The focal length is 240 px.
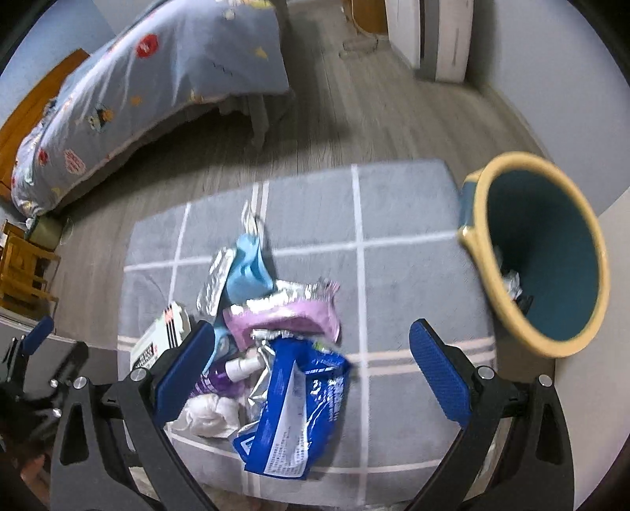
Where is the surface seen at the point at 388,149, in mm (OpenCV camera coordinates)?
(205, -288, 576)

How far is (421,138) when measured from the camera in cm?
57.2

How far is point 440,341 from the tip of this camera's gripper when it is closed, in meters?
0.068

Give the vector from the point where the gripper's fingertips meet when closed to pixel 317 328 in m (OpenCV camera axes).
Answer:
(0.005, 0.031, 0.095)

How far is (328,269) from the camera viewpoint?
0.255 m

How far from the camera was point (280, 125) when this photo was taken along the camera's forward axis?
0.695 metres

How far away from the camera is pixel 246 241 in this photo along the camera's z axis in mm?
262

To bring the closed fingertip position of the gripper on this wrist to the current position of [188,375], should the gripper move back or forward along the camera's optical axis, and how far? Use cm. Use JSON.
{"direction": "back", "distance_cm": 5.1}

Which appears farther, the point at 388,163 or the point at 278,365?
the point at 388,163

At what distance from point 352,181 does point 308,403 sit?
24.8cm

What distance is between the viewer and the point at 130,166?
2.814ft

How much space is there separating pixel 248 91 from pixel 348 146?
1.008 feet

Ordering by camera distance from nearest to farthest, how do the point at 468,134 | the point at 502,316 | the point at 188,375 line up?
the point at 188,375 < the point at 502,316 < the point at 468,134

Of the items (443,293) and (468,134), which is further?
(468,134)

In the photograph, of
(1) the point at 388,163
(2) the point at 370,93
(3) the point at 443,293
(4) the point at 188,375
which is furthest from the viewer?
(2) the point at 370,93

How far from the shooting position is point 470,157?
51.9cm

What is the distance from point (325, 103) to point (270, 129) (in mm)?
210

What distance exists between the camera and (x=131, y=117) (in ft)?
1.658

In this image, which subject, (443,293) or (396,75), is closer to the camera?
(443,293)

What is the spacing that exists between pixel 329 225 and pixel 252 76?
1.562 ft

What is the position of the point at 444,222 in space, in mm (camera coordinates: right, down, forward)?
(148, -39, 238)

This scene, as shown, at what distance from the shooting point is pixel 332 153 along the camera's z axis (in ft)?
1.988

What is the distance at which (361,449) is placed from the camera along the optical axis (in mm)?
179

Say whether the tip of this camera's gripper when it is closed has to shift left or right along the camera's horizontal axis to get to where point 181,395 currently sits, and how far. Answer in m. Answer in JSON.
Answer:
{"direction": "left", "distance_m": 0.050}

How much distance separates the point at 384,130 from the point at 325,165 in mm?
212

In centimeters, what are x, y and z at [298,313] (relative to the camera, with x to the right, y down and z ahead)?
(-1.2, 5.1, 21.5)

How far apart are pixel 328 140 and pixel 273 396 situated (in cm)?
64.0
